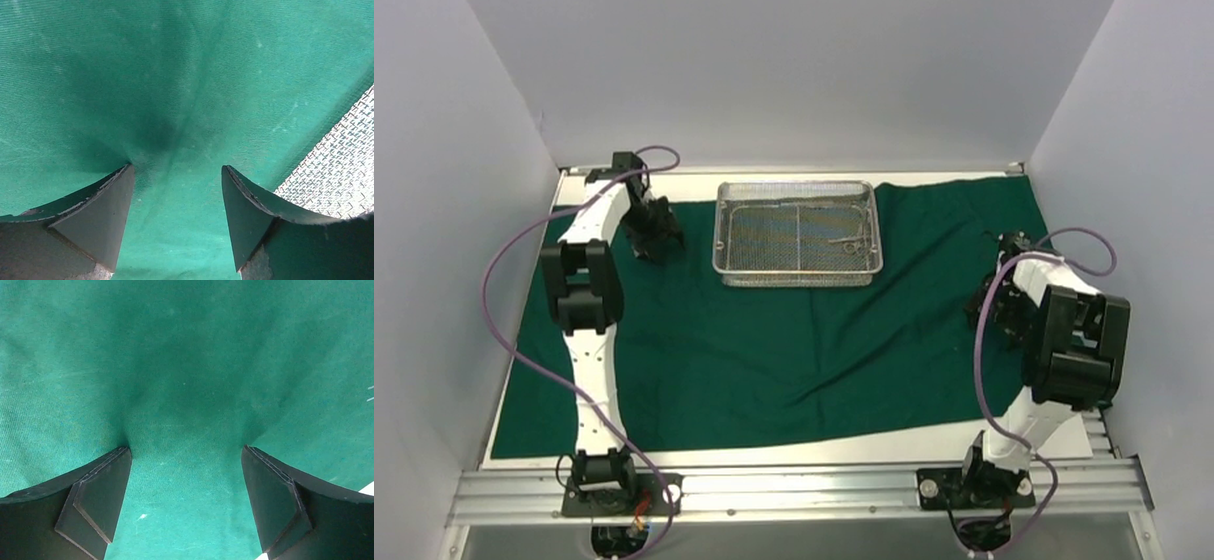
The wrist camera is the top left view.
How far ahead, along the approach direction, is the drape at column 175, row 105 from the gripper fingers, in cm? 1.4 cm along the approach axis.
